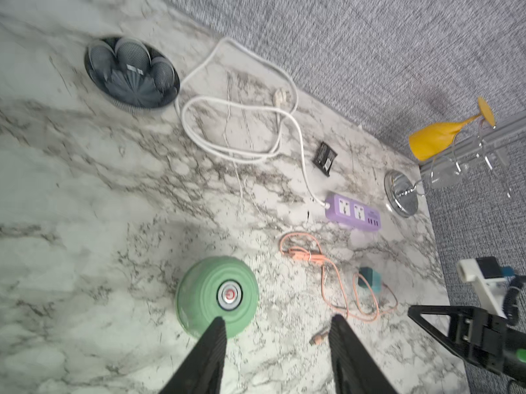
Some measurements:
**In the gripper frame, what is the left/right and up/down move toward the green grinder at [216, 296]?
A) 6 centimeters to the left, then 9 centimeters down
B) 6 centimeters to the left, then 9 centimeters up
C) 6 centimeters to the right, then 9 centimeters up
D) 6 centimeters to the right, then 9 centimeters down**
A

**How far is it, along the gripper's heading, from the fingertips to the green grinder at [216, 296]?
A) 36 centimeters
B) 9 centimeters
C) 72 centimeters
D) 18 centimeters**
B

